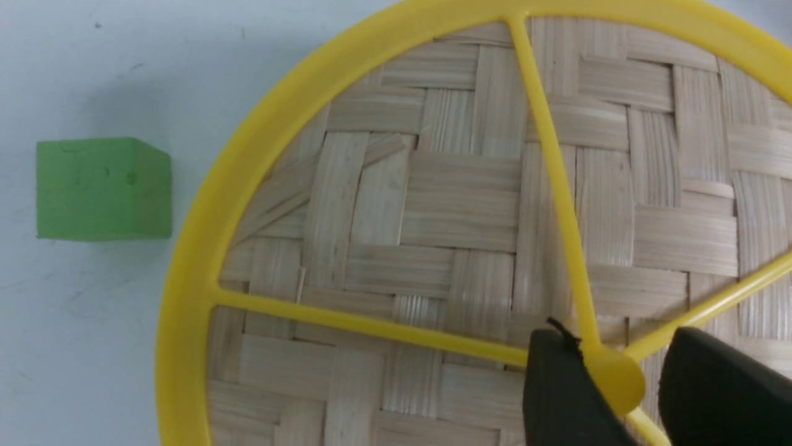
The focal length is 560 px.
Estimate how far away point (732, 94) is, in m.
0.156
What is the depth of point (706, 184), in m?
0.148
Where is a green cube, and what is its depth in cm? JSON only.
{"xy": [103, 177], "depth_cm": 20.4}
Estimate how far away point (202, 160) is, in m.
0.240
